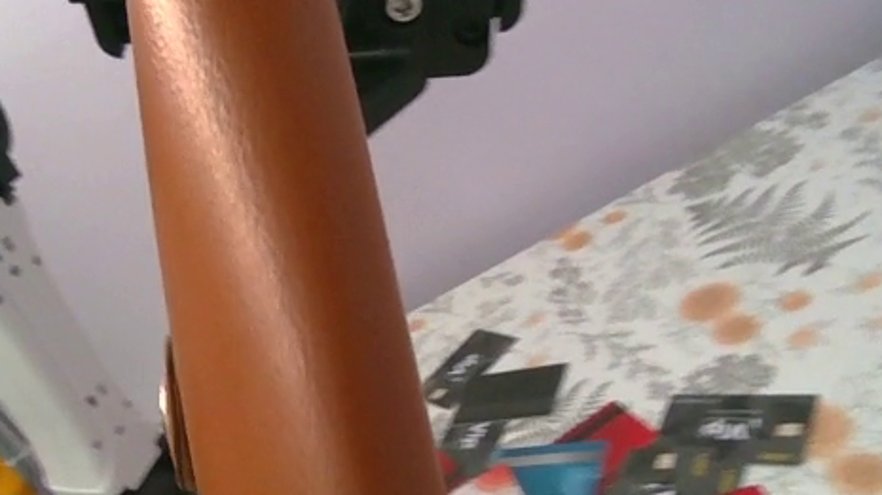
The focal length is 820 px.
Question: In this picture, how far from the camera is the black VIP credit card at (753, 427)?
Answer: Roughly 46.5 centimetres.

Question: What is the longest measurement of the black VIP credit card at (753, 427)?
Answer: Roughly 8.0 centimetres.

